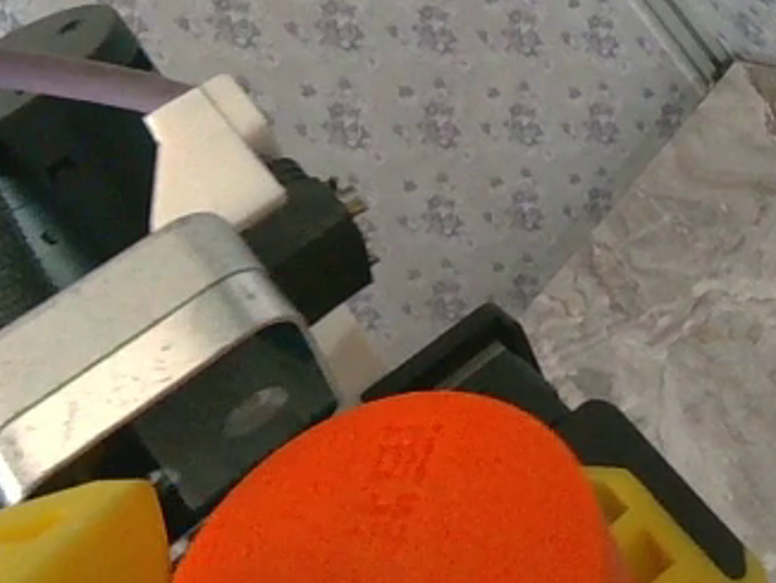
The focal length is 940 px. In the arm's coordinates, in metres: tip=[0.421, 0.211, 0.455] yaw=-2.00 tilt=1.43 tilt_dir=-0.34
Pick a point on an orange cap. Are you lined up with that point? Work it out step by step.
Orange cap: pixel (411, 574)
Where the gripper would land, going straight down: (556, 535)
Offset right in the image ≈ -0.014 m
Offset up in the image ≈ -0.002 m
Image right, in the arm's axes = (cos(yaw), sin(yaw)) = (cos(-2.00), sin(-2.00)) = (-0.416, -0.909)
Image up, in the arm's axes = (-sin(yaw), cos(yaw)) = (0.909, -0.416)
Move = offset right × image right + offset up × image up = -0.014 × (-0.416, -0.909) + (-0.002) × (0.909, -0.416) = (0.004, 0.014) m
Goal = tip + move = (0.421, 0.211) + (0.004, 0.014) = (0.425, 0.225) m
Distance to move = √(0.004² + 0.014²) = 0.015 m
Lined up (within 0.02 m)? 0.015 < 0.02, so yes
